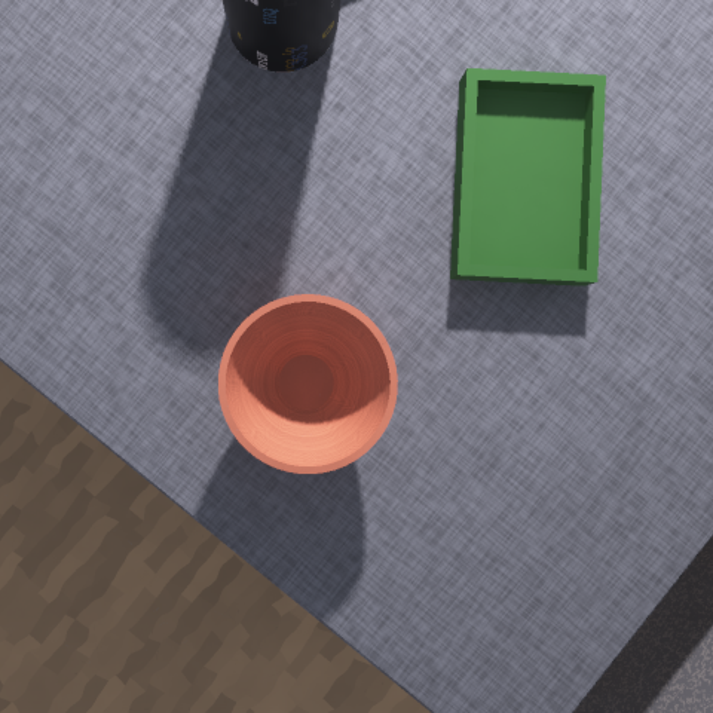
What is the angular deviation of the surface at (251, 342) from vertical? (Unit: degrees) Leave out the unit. 28
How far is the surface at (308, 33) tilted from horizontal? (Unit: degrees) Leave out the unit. 90
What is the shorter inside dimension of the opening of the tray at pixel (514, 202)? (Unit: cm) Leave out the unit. 7.4
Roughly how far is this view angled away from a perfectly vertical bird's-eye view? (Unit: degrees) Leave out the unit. 6
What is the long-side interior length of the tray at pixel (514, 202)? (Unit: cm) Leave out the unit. 11.8
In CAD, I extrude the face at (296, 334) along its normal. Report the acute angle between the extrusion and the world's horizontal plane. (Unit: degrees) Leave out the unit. 35
